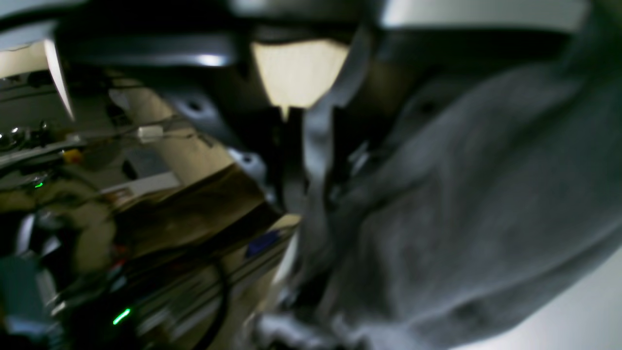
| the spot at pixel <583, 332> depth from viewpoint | 129 mm |
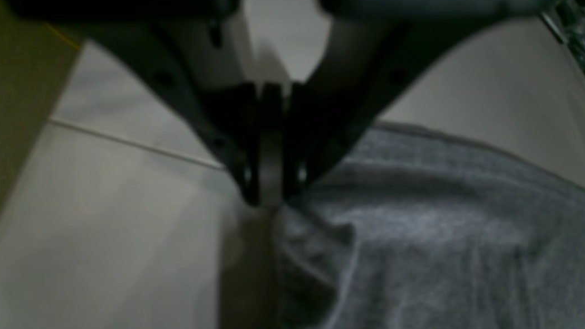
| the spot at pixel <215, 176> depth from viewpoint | 110 mm |
